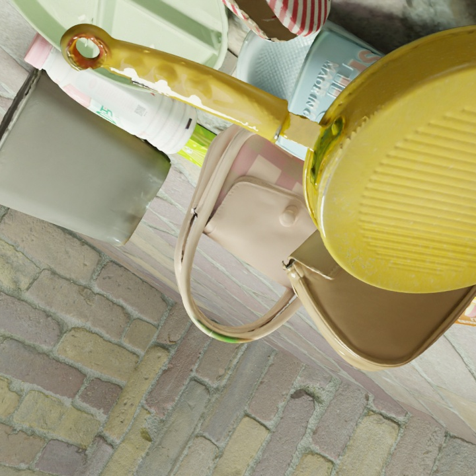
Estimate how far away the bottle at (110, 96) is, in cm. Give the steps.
Edges: (24, 57), (192, 135)
Real size ≈ 21.3 cm
Size in pixels = √((192 - 24)² + (135 - 57)²) = 185 px
Focal length ≈ 610 px
Depth = focal length · real size / size in pixels = 610 · 21.3 / 185 = 70.2 cm
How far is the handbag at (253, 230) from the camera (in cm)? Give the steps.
Edges: (260, 136), (223, 342)
Real size ≈ 23.4 cm
Size in pixels = √((260 - 223)² + (342 - 136)²) = 209 px
Depth = focal length · real size / size in pixels = 610 · 23.4 / 209 = 68.3 cm
